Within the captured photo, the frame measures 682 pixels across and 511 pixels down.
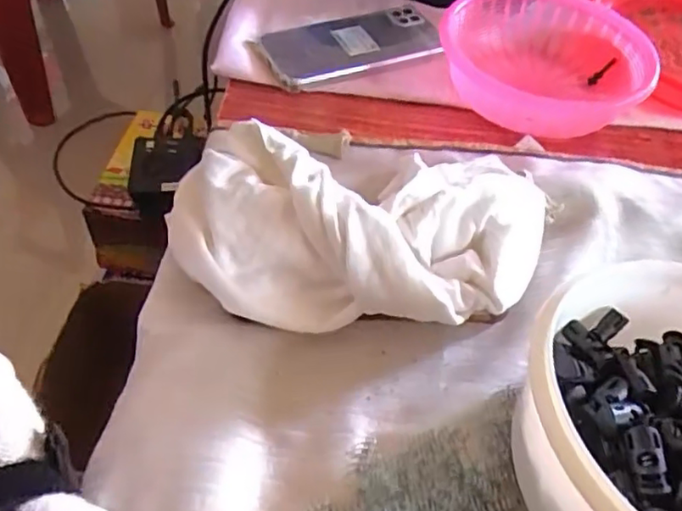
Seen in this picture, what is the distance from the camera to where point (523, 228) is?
0.35 m

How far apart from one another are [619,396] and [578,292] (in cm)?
5.5

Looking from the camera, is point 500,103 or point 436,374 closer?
point 436,374

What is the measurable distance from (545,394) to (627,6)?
1.864 ft

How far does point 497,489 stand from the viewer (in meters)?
0.30

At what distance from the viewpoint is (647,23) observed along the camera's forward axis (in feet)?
2.02

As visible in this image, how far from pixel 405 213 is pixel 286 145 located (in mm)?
88

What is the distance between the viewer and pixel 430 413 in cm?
32.3

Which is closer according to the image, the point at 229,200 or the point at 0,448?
the point at 0,448

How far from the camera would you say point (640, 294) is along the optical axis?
1.028 feet

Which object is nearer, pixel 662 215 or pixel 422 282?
pixel 422 282

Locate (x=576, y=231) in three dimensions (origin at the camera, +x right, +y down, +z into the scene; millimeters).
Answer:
(160, -16, 406)

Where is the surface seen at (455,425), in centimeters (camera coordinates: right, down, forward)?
(6.0, 8.9, 31.8)

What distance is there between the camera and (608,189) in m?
0.43

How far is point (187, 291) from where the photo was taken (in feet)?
1.19

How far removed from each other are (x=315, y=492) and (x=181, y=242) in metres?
0.16

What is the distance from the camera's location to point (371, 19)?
1.976 feet

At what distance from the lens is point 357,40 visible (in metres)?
0.58

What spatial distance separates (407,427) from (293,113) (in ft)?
0.97

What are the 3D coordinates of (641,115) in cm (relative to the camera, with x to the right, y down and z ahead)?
(26.0, -12.1, 51.0)

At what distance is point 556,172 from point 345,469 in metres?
0.27

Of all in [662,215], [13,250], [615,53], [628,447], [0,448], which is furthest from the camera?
[13,250]

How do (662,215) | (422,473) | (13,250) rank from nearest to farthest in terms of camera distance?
1. (422,473)
2. (662,215)
3. (13,250)
